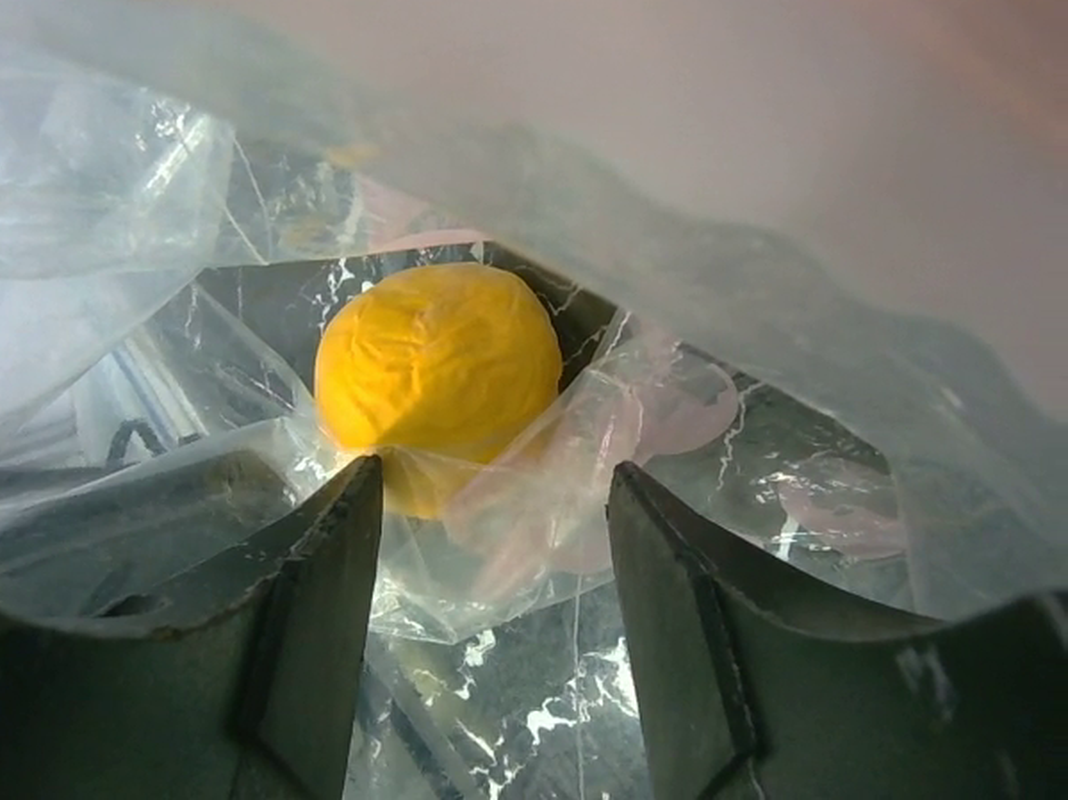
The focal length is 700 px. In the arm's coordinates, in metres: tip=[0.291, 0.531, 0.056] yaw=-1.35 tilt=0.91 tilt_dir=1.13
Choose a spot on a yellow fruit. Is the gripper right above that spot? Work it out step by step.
Yellow fruit: pixel (439, 362)
Where the gripper would land: (502, 467)
Offset right in the picture ≈ -0.009 m
Offset up in the picture ≈ 0.024 m
Picture right, in the arm's axes = (cos(yaw), sin(yaw)) = (cos(-1.35), sin(-1.35)) = (0.219, -0.976)
Picture up, in the arm's axes = (-sin(yaw), cos(yaw)) = (0.976, 0.219)
Move = offset right × picture right + offset up × picture up = -0.009 × (0.219, -0.976) + 0.024 × (0.976, 0.219) = (0.021, 0.014) m
Goal = tip + move = (0.291, 0.531) + (0.021, 0.014) = (0.312, 0.545) m
Distance to move = √(0.021² + 0.014²) = 0.025 m
Lined up (within 0.02 m)? 0.025 ≥ 0.02, so no
